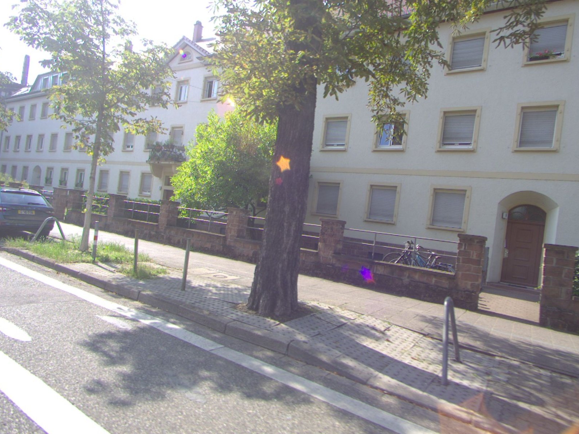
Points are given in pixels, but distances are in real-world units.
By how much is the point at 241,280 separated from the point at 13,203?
7902mm

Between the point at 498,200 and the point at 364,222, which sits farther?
the point at 364,222

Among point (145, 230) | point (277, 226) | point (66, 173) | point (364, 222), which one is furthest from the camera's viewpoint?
point (66, 173)

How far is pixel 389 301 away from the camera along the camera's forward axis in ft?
24.8

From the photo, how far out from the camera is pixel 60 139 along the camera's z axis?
108 ft

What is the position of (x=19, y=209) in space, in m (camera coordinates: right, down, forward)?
(-7.98, -0.20, 11.09)

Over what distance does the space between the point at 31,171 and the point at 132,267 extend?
3557 cm

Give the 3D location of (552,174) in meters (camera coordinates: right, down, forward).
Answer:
(9.00, -1.40, 11.76)

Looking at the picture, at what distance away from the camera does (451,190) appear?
13.7 metres

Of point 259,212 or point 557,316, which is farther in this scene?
point 259,212

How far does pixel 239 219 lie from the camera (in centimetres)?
1179

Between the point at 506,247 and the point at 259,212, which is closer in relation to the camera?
the point at 506,247

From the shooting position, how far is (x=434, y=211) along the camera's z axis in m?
14.0

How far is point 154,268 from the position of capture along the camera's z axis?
8.30 meters

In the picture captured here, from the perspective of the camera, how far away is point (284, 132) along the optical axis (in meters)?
5.23

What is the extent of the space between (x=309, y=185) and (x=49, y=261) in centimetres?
608

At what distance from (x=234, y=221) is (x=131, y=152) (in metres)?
17.9

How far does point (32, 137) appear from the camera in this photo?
36.3 meters

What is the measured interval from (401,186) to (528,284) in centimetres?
587

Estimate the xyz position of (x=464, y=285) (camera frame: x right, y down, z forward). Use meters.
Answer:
(3.88, 1.46, 7.69)

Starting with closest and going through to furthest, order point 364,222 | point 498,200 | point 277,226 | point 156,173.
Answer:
point 277,226, point 498,200, point 364,222, point 156,173

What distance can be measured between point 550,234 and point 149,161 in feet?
71.4

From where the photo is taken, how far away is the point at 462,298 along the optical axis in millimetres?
7615
